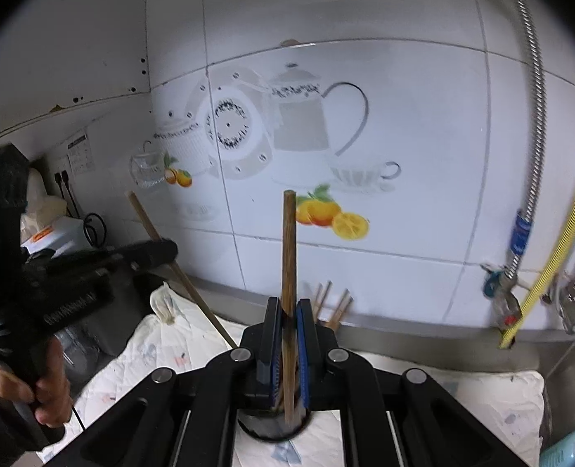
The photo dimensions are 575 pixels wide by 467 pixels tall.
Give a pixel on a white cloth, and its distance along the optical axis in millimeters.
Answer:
(170, 349), 444 millimeters

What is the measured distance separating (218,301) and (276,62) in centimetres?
39.4

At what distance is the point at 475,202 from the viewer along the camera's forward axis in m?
0.226

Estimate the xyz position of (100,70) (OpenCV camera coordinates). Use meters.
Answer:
(-0.265, -0.233, 0.229)

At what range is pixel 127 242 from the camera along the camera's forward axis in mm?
551

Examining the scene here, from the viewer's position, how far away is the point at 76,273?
10.2 cm

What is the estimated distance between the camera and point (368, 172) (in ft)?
0.871

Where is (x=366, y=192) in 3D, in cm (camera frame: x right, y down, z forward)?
(9.0, -4.7, 27.7)

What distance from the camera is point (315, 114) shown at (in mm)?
257

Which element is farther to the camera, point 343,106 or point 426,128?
point 343,106

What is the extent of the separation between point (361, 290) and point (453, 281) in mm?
133

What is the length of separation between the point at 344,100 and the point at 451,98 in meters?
0.116

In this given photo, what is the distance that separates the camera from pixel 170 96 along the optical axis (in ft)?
1.023

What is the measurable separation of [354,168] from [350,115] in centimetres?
6.0

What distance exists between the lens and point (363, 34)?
0.634 feet

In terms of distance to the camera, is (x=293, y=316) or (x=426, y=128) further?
(x=426, y=128)

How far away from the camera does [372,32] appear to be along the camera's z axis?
7.40 inches

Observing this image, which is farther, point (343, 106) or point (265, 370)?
point (343, 106)
